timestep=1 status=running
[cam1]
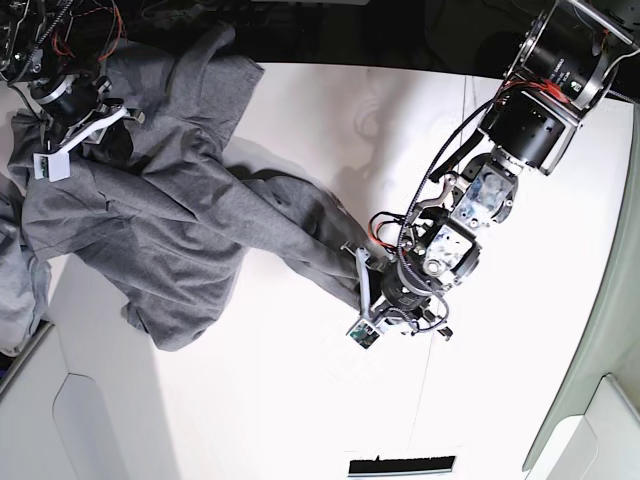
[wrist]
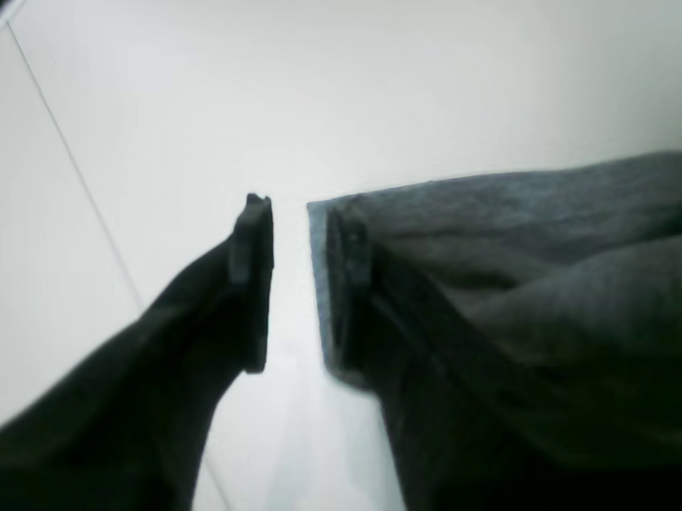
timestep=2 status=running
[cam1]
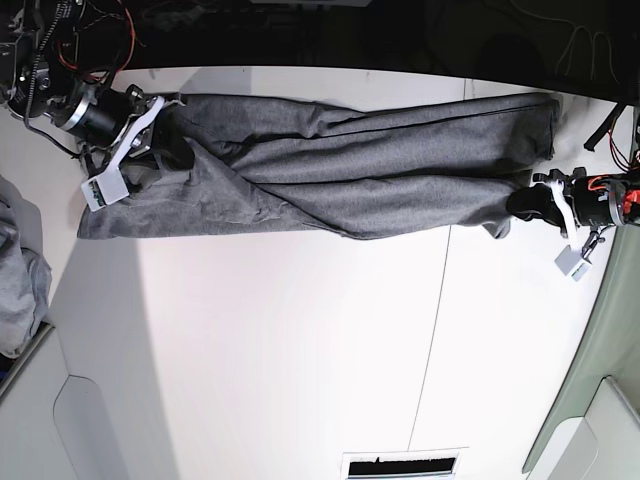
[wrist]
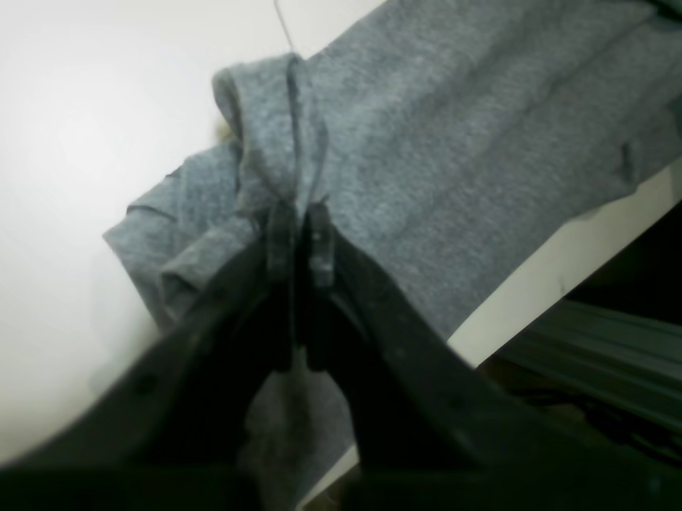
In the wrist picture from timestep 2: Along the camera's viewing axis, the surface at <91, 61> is 13.6cm out.
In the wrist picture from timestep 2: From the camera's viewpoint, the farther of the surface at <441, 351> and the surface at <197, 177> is the surface at <197, 177>.
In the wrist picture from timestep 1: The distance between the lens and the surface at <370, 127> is 19.6cm.
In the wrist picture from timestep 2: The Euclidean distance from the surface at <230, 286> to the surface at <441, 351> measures 4.5cm.
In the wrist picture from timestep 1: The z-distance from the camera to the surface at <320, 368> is 18.1cm.
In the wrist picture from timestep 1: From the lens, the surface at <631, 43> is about 16.9cm away.
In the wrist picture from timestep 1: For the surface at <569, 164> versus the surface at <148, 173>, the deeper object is the surface at <148, 173>.
